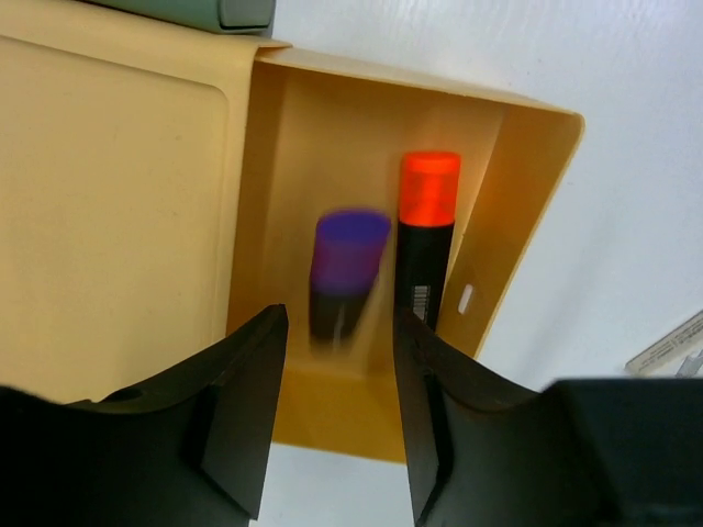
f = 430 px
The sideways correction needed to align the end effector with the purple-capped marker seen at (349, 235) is 0.4cm to the right.
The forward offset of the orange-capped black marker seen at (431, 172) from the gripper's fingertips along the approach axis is 7.2cm.
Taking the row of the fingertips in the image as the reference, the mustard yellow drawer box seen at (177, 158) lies above it.
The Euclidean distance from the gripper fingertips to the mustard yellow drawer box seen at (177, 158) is 7.5cm.
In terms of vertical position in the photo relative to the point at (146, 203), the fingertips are further down.
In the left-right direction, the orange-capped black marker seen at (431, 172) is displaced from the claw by 4.1cm to the right.
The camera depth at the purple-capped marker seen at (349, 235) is 21.5cm.
